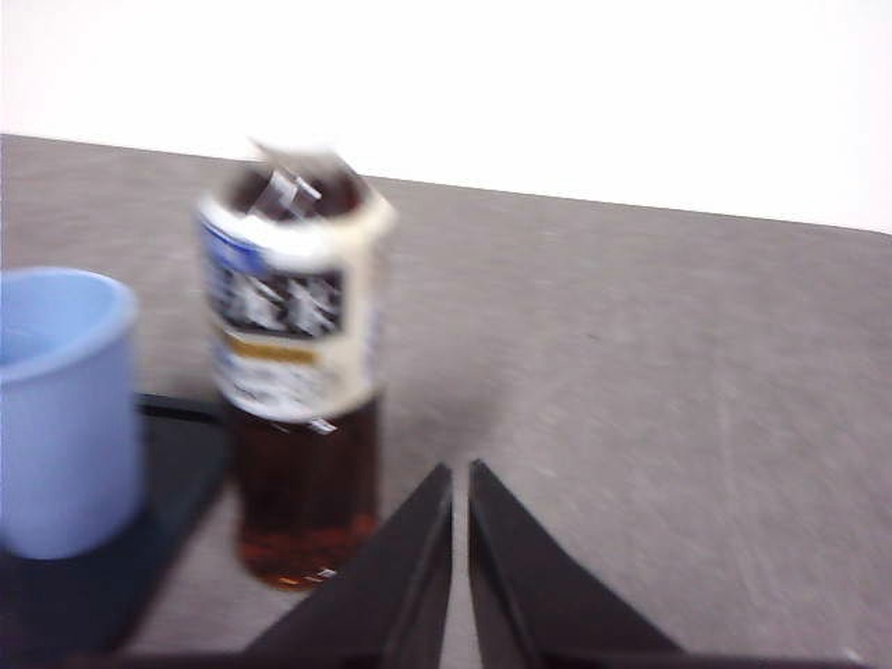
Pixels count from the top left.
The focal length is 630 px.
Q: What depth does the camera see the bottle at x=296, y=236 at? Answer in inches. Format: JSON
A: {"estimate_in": 7.4}
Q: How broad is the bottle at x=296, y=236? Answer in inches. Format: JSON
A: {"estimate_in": 2.2}
